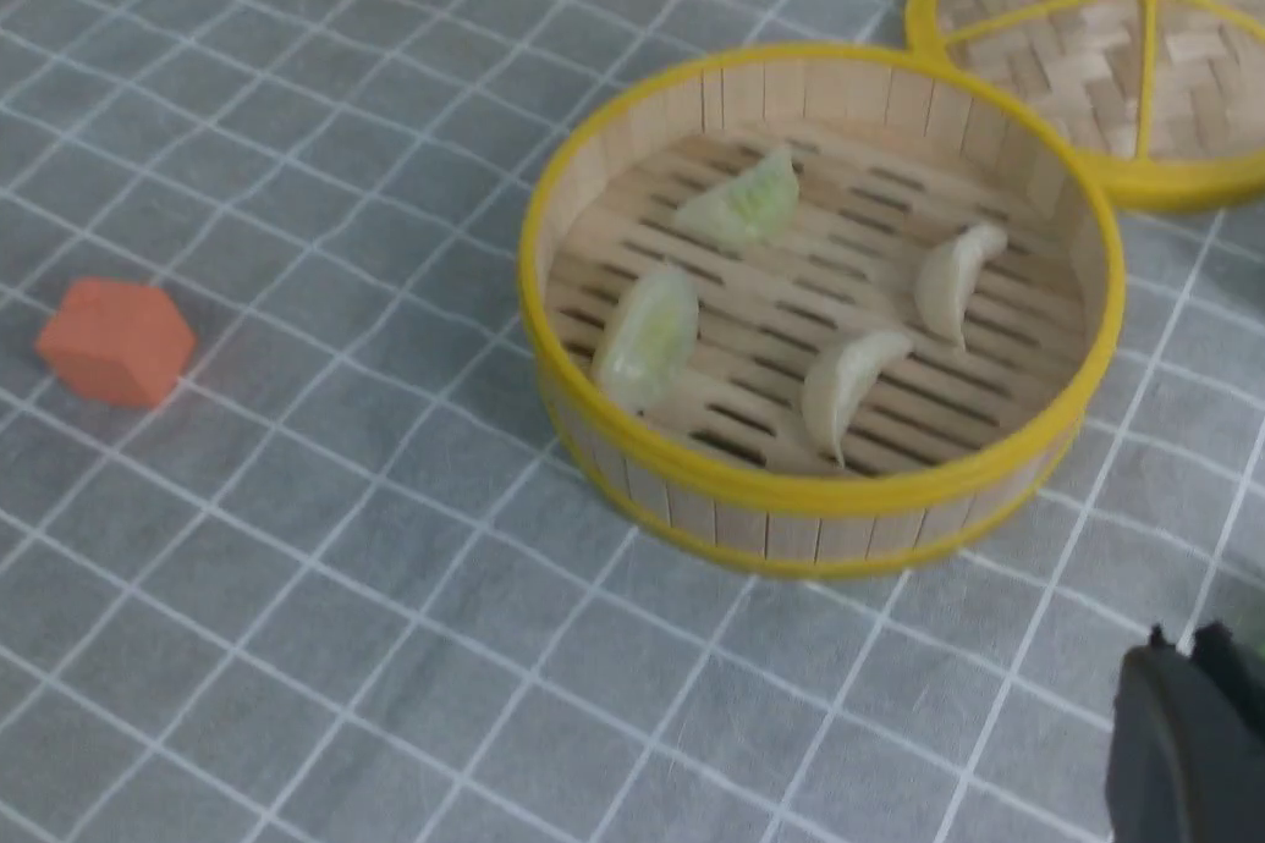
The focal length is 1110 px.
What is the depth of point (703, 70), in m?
0.461
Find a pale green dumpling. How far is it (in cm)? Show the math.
Location: (740, 211)
Edge pixels: (699, 237), (798, 178)
Size in the image = √((798 − 699)² + (237 − 178)²) = 115 px
Actual size ≈ 4.8 cm
Depth = focal length × actual size / size in the image = 1110 × 4.8 / 115 = 46.3 cm
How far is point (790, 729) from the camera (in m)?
0.375
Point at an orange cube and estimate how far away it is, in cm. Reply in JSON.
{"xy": [115, 343], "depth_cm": 40.8}
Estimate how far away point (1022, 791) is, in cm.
36.4
